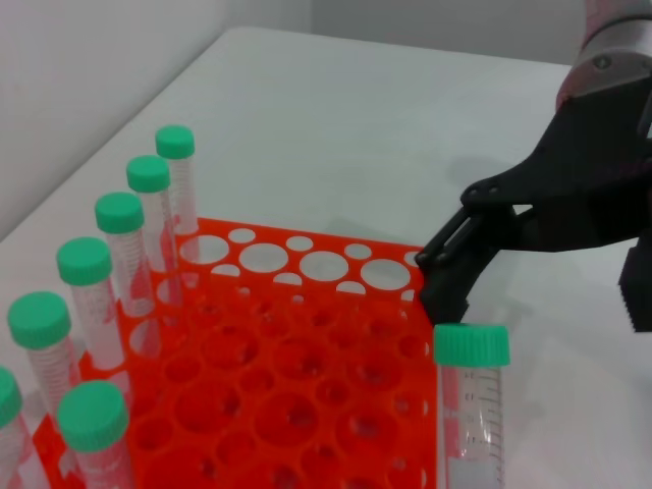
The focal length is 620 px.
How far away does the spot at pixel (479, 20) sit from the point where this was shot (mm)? About 963 mm.
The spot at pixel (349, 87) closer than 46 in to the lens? Yep.
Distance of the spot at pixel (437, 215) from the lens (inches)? About 19.1 in.
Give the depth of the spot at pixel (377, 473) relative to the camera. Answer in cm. About 26.8 cm.
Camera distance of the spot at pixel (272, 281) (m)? About 0.361 m.
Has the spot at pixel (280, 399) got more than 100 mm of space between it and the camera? Yep.
